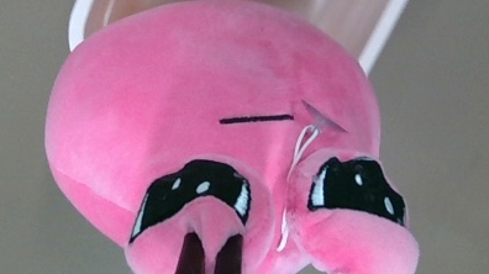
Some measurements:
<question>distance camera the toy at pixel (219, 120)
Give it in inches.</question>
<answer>7.9in</answer>
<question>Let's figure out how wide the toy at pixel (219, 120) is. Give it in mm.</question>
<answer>151mm</answer>
